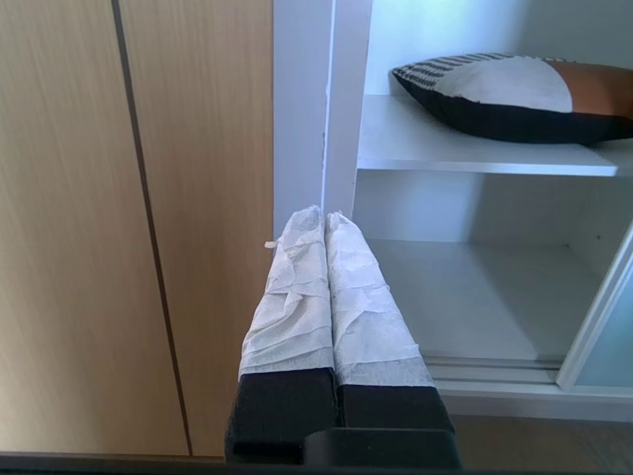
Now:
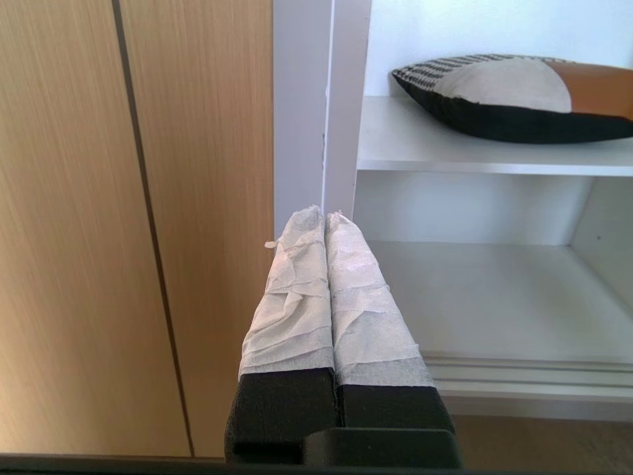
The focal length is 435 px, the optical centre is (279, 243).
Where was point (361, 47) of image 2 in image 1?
[362, 45]
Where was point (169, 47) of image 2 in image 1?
[168, 44]
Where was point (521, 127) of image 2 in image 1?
[521, 126]
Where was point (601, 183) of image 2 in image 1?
[602, 183]
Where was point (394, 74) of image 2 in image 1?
[395, 73]
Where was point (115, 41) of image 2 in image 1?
[114, 38]
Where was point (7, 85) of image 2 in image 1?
[4, 82]
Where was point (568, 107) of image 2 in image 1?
[569, 107]
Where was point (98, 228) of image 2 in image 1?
[96, 226]
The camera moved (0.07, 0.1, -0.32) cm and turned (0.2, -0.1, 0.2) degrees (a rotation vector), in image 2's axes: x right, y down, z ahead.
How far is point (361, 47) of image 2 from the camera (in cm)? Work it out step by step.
Same point in image 1: (362, 45)
Lens distortion: small
Without the rotation = (362, 45) rotated by (-0.2, 0.1, -0.2) degrees = (362, 46)
Shift in x = 362 − 361 = 1 px, too small to triangulate
Depth by eye ≈ 62.5 cm
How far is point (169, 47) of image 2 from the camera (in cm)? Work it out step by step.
Same point in image 1: (168, 44)
Lens distortion: small
Without the rotation = (168, 44) rotated by (-0.2, 0.1, -0.2) degrees = (168, 46)
Shift in x = 168 − 169 = -1 px, too small to triangulate
Depth by eye ≈ 54.8 cm
